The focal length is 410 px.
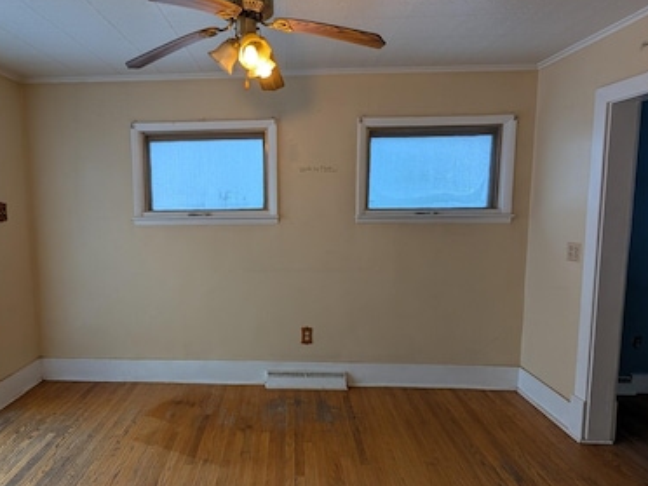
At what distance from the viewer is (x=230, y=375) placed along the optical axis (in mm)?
3302

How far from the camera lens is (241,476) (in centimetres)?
219

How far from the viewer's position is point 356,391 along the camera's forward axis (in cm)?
332

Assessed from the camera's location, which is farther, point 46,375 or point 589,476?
point 46,375

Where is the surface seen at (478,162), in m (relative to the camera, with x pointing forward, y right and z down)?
(3.44, 1.13, -0.62)

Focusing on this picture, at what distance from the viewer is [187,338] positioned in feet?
10.7

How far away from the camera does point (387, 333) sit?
11.2 ft

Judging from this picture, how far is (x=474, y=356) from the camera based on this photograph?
11.5 ft

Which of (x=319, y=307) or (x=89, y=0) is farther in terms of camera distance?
(x=319, y=307)

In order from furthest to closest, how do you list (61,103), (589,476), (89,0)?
(61,103) > (589,476) > (89,0)

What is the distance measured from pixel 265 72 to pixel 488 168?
2346mm

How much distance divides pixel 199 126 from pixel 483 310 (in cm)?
263

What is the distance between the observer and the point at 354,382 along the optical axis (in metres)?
3.40

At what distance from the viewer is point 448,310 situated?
345 centimetres

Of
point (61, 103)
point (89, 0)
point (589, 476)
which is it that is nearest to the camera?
point (89, 0)

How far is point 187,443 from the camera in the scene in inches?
95.9

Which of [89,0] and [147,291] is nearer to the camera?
[89,0]

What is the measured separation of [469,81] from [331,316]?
6.70 feet

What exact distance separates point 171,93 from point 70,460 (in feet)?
8.47

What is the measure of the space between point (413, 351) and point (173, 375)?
196 cm

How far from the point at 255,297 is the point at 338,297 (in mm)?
665

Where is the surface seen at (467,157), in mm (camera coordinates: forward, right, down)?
(3415, 1047, -656)

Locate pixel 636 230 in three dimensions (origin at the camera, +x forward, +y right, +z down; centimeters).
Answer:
(345, 220, -9)
